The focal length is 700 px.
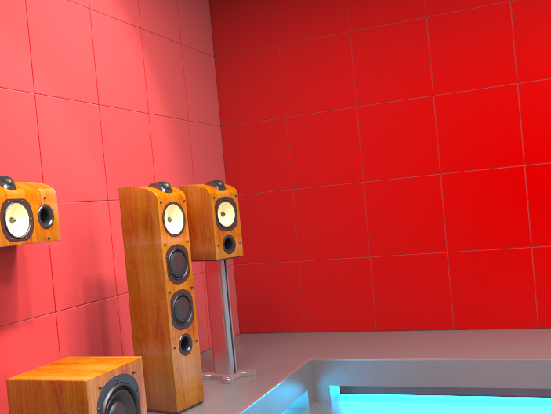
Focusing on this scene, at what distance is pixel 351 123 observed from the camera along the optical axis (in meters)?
4.66

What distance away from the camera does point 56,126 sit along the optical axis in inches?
128

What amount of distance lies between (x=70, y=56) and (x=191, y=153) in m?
1.28

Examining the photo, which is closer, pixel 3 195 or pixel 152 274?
pixel 3 195

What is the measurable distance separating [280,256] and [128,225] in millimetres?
1863

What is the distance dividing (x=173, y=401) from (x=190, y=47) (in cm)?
250

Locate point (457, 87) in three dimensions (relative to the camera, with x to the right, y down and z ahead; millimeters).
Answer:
(1138, -748, 4420)

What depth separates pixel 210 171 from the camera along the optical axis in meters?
4.77

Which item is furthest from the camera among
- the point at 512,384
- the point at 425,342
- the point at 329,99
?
the point at 329,99

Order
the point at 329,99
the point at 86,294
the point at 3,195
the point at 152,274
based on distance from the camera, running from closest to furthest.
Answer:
the point at 3,195 → the point at 152,274 → the point at 86,294 → the point at 329,99

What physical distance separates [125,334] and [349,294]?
1677 mm

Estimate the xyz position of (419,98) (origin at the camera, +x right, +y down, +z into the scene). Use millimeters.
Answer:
(921, -694, 4503)

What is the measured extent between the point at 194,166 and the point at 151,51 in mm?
805

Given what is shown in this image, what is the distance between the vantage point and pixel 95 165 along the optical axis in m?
3.52

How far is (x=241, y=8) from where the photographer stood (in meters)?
4.92

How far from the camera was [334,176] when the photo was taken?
4.72 meters

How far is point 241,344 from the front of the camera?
4585 mm

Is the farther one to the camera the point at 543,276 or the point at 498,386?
the point at 543,276

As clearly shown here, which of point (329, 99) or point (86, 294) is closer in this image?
point (86, 294)

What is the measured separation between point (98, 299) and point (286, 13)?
2.44 meters

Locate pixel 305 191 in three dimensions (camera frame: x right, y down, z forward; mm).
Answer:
(203, -105, 4792)

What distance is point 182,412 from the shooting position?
3.11 metres

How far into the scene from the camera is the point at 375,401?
3.91 m
